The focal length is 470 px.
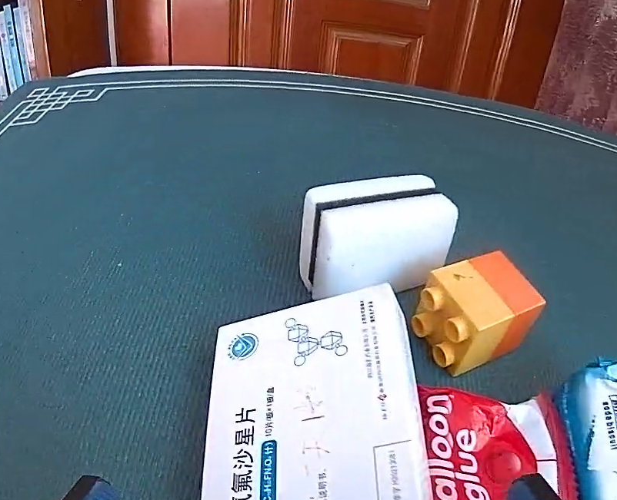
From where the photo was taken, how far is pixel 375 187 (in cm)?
19.1

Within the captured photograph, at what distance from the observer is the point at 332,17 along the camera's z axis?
81.0 centimetres

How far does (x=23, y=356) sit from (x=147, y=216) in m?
0.099

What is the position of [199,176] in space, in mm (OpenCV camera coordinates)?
(-63, -44, 270)

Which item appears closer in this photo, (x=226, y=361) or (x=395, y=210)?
(x=226, y=361)

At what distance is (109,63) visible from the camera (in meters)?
0.873

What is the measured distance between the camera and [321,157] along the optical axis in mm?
294

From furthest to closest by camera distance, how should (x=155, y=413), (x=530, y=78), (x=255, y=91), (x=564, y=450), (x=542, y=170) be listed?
(x=530, y=78), (x=255, y=91), (x=542, y=170), (x=155, y=413), (x=564, y=450)

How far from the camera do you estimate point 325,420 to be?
123mm

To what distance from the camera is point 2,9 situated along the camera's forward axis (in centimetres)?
65.3

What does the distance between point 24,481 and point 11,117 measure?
327mm

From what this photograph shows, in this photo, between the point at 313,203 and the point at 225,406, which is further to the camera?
the point at 313,203

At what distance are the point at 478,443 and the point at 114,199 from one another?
22.1 centimetres

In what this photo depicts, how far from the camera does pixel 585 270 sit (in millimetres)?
239

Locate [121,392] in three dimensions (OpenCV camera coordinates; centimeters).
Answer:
(-7.0, 5.1, 16.2)

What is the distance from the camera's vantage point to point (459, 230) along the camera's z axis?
252mm

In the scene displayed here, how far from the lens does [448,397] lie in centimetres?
14.3

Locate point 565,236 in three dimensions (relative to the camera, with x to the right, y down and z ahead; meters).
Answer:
(0.156, -0.014, 0.261)

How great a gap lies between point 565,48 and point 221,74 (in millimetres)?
598

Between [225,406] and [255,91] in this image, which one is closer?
[225,406]

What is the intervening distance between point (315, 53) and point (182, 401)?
2.697 feet

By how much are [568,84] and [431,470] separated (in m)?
0.705

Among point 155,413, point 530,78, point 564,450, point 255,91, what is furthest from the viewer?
point 530,78
